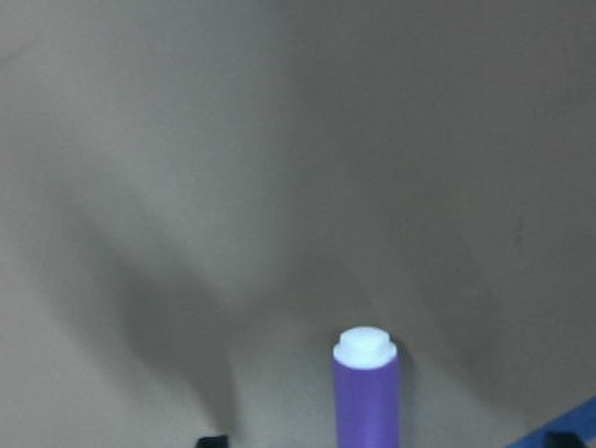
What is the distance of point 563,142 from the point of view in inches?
5.70

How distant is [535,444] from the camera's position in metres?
0.159

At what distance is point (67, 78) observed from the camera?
156 mm

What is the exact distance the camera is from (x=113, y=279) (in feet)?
0.540

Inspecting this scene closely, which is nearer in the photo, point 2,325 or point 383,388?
point 383,388

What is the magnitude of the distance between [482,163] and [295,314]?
59 millimetres

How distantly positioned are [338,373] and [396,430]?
0.021m

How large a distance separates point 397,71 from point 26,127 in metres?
0.091

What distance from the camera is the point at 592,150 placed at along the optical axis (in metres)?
0.144

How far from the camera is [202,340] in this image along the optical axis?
165 millimetres

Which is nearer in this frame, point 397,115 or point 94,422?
point 397,115

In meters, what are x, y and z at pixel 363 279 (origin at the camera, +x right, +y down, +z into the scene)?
(0.016, 0.014, 0.157)

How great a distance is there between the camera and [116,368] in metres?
0.169

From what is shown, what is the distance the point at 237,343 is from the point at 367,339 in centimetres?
3.5

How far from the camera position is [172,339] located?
16.6 centimetres

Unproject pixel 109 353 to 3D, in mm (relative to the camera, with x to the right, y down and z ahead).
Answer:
(-49, 34, 168)

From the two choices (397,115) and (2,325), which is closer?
(397,115)

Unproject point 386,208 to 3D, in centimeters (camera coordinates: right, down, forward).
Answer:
(2.2, -0.4, 15.3)

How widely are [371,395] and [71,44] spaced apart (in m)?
0.110

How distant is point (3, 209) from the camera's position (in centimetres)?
16.5

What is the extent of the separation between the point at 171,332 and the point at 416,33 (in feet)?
0.314
